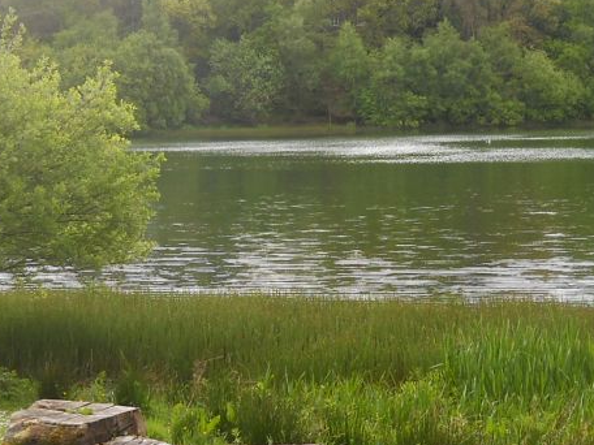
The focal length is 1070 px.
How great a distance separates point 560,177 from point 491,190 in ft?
21.5

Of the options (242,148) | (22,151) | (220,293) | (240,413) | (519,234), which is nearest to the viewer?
(240,413)

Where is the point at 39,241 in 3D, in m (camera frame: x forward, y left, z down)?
(15.48, 3.65, 0.28)

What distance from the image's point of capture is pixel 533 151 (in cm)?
6730

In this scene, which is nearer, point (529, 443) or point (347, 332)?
point (529, 443)

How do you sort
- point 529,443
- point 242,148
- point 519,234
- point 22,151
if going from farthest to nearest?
point 242,148, point 519,234, point 22,151, point 529,443

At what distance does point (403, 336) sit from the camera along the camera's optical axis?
1456 centimetres

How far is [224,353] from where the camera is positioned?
1432cm

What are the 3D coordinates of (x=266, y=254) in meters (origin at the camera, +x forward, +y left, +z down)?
(31.93, 0.90, 0.95)

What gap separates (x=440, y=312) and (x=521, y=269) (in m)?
12.0

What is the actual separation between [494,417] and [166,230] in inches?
1148

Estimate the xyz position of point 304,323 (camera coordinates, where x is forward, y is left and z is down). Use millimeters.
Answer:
(15725, -107, 1485)

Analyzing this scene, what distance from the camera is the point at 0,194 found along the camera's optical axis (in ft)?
49.0

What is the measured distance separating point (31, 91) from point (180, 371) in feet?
15.4

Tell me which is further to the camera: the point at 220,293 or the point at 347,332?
the point at 220,293

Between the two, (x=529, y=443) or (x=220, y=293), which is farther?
(x=220, y=293)

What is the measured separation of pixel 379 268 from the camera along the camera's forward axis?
28.8 meters

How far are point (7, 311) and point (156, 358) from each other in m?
3.99

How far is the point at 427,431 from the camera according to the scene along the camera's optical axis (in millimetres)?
8529

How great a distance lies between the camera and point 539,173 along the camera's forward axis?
174 ft

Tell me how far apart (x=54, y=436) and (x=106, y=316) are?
1087cm

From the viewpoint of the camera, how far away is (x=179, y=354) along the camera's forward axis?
14638mm

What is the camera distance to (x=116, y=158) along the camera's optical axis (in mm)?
16151
